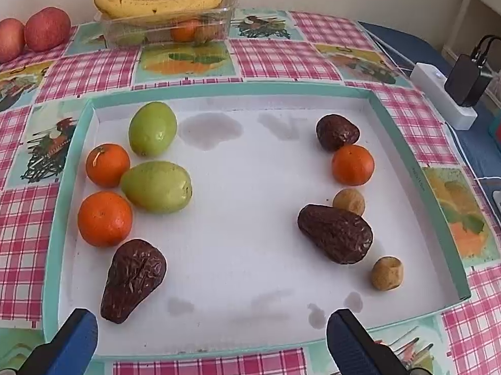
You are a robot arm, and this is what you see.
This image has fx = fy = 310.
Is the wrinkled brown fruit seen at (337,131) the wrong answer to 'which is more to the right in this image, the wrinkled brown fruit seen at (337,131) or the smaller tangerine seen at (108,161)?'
No
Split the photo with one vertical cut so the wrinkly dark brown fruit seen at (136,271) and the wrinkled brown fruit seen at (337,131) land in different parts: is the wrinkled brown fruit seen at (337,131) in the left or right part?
Right
